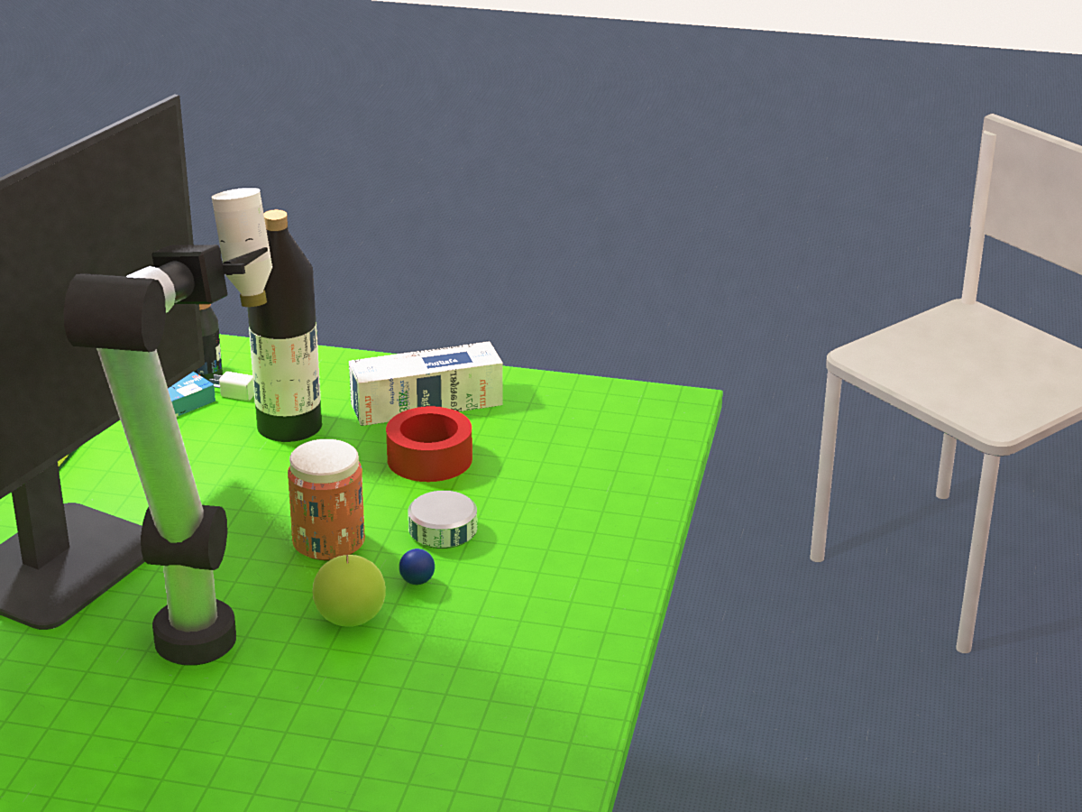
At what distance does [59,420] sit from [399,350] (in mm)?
2371

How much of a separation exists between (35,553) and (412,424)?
52.3 centimetres

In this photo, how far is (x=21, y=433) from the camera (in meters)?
2.128

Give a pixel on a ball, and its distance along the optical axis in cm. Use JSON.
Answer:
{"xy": [417, 567], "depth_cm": 220.1}

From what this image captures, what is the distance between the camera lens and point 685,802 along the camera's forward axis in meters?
3.154

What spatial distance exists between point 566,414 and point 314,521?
0.476 m

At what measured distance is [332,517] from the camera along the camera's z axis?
2.233 meters

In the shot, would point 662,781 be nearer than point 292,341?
No

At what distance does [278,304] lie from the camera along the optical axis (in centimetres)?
240.7

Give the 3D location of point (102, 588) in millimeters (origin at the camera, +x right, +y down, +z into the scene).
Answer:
(-514, 214, 2201)

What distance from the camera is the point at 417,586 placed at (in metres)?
2.224

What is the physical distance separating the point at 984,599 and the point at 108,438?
187.6 cm

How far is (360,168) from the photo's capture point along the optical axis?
551.8 centimetres

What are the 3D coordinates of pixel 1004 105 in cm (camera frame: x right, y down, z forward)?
(148.3, -96.1, 600.5)

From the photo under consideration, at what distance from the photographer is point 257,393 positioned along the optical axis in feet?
8.183

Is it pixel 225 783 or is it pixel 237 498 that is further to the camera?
pixel 237 498

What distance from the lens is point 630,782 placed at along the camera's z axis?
3196mm

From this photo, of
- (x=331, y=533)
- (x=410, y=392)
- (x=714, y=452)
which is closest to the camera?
(x=331, y=533)
